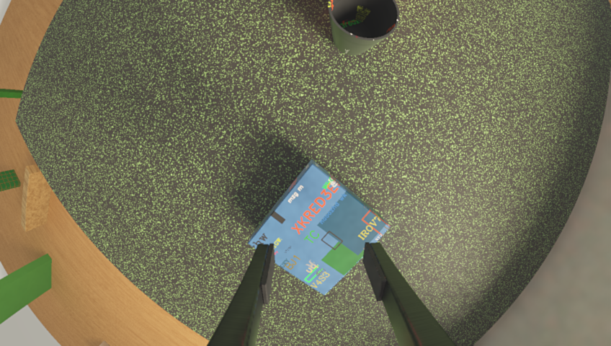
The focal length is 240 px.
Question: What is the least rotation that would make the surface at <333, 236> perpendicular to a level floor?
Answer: 90°

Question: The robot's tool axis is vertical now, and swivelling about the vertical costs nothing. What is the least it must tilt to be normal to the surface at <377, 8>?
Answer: 82°

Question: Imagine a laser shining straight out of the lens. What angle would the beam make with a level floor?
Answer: 81°

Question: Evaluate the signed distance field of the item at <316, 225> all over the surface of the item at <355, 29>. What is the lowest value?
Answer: 89 millimeters

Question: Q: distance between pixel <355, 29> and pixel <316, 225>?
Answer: 162 millimeters

